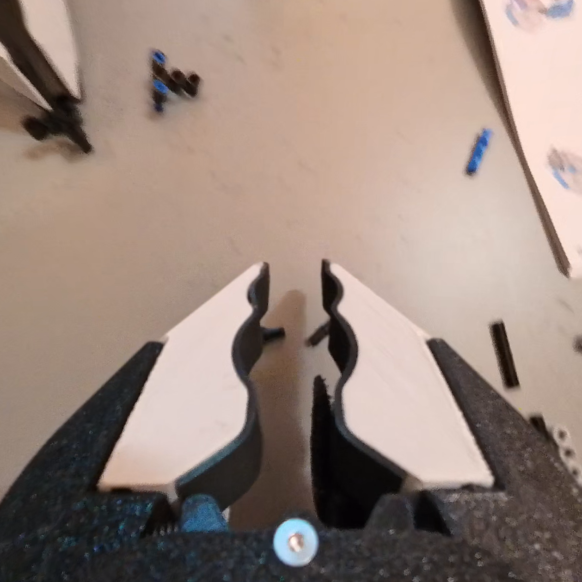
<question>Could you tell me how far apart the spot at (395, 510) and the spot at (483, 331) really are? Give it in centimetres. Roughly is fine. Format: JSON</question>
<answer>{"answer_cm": 14}</answer>
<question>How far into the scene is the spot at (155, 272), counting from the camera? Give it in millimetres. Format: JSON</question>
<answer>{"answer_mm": 178}</answer>
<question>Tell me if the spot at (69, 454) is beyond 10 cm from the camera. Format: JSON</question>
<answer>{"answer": false}</answer>
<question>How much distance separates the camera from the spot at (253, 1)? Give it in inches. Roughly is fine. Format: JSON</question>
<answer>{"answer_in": 8}</answer>
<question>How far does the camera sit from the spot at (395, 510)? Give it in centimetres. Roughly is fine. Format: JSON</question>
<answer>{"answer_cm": 6}</answer>
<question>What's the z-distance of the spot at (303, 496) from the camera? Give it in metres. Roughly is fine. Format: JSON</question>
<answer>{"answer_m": 0.16}</answer>
